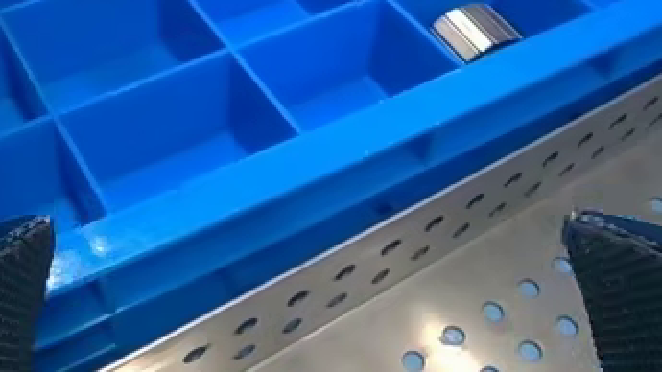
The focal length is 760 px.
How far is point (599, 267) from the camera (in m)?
0.095
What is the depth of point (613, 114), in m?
0.230
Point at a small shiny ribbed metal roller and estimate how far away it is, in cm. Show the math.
Position in the image: (471, 29)
Opposite edges: (445, 43), (501, 18)
Apparent span = √((501 - 445)² + (43 - 18)²) = 61 px
Actual span ≈ 2.1 cm
Distance = focal length · actual span / apparent span = 760 · 2.1 / 61 = 26.2 cm
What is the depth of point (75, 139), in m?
0.218
